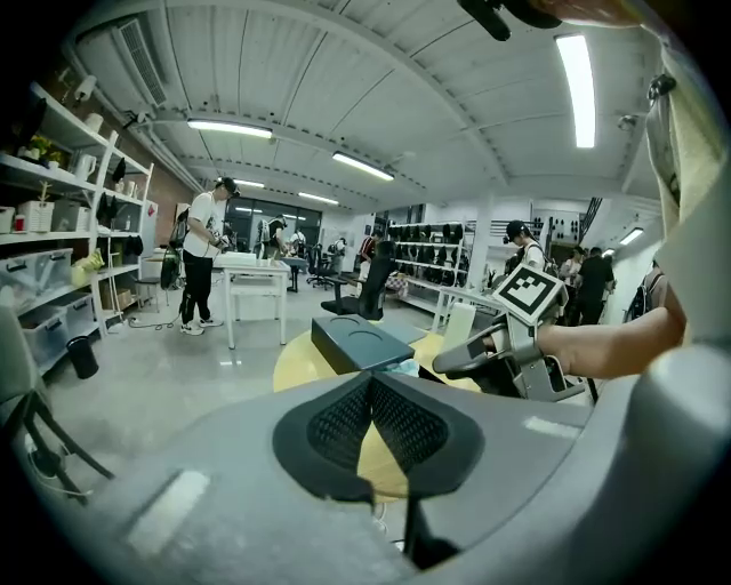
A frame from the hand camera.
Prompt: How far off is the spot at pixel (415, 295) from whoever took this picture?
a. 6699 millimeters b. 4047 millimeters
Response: b.

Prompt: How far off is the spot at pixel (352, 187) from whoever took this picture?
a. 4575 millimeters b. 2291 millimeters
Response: a.

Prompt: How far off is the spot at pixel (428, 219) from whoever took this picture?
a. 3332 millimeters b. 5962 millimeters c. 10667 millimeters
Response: b.

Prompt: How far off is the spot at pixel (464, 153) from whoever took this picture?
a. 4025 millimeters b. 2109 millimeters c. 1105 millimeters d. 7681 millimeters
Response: b.

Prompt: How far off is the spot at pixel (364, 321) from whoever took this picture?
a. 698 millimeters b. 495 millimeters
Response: b.

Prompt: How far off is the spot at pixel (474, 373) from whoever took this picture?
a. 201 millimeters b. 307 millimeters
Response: a.

